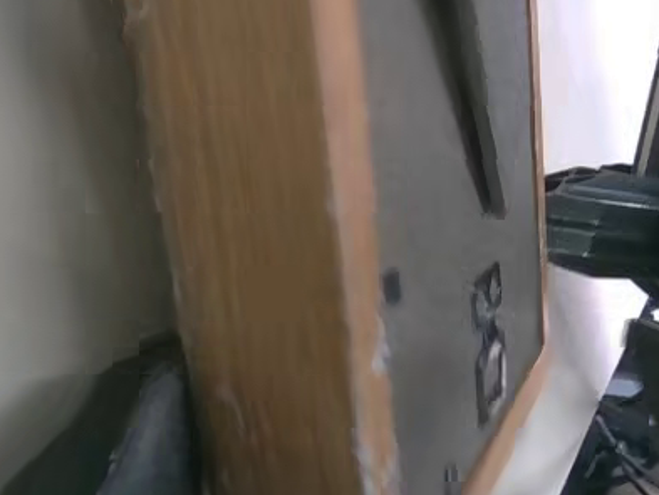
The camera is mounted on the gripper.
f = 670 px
Please report the distance between the lens and point (x=448, y=484). (in inches) No need to be exact. Leave out the unit.
4
From where this photo was taken, how far away is point (x=346, y=343)? (in inches) No need to be exact. Leave out the unit.
3
What's the depth of point (x=297, y=465) in this frame? (in inches) No need to be exact. Leave out the unit.
3
